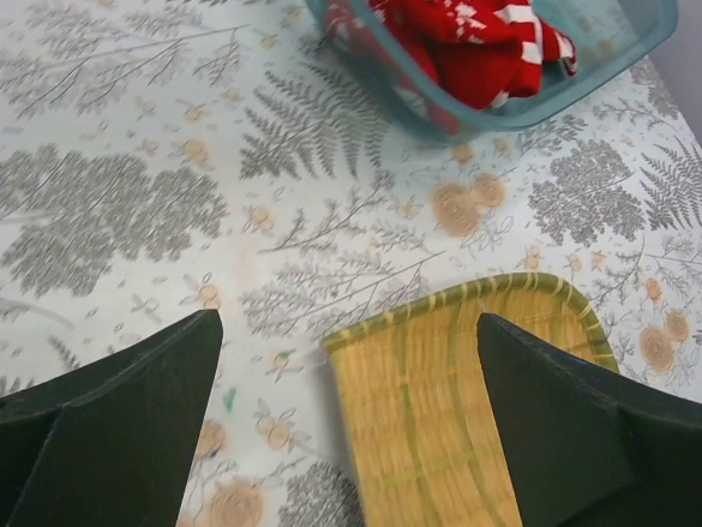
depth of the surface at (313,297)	299mm
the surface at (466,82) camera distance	342mm
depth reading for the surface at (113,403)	85mm
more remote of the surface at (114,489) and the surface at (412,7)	The surface at (412,7)
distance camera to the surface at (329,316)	299mm
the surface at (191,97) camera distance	310mm
